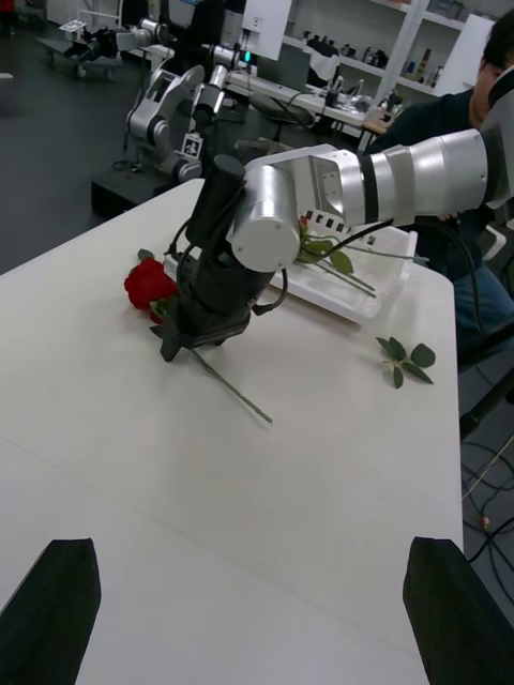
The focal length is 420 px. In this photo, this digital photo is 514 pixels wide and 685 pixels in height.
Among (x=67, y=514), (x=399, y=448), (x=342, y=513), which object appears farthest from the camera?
(x=399, y=448)

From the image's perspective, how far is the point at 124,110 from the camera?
3978 mm

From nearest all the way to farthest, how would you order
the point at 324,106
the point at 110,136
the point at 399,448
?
the point at 399,448
the point at 324,106
the point at 110,136

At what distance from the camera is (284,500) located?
47.2cm

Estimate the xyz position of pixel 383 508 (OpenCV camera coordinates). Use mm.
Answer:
(153, 198, 496)

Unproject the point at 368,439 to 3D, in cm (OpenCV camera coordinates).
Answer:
(15.6, 13.3, 57.4)

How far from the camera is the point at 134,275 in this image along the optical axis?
619mm

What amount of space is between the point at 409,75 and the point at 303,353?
5.368 metres

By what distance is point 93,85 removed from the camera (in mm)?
4349

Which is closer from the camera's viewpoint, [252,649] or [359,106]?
[252,649]

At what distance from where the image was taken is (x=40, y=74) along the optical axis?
4.149 meters

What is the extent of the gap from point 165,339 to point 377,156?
33.0 centimetres

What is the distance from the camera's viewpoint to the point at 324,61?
3325 millimetres

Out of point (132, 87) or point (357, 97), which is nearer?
point (357, 97)

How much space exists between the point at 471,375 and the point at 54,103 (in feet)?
12.911

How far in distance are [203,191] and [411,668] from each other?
484 mm

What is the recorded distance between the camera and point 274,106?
3.348 meters

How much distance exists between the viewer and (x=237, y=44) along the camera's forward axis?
193.4cm

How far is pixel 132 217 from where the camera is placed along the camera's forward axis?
0.880 m

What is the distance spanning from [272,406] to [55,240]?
194.7 centimetres

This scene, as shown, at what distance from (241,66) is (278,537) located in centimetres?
320.5

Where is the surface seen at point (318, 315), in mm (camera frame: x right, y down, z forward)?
(118, -51, 777)

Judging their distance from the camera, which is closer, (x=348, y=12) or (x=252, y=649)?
(x=252, y=649)
